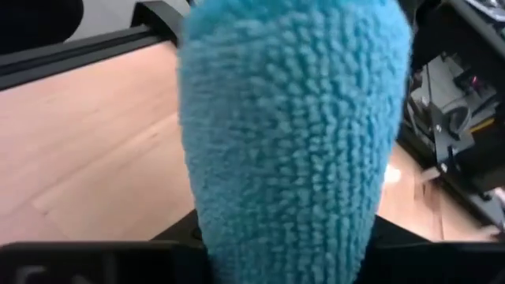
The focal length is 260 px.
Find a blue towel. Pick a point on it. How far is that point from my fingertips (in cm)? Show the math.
Where the fingertips would meet: at (274, 187), depth ≈ 10.9 cm
Blue towel: at (293, 70), depth ≈ 4.4 cm
Ahead = object depth − fingertip depth = 4.4 − 10.9 = -6.5 cm
Right of the fingertips ≈ -0.3 cm
Down from the fingertips ≈ -3.1 cm
Distance = √(ahead² + right² + down²) = √((-6.5)² + (-0.3)² + (-3.1)²) = 7.2 cm
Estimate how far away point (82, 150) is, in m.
0.131
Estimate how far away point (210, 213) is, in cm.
6.0
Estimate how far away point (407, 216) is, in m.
0.261
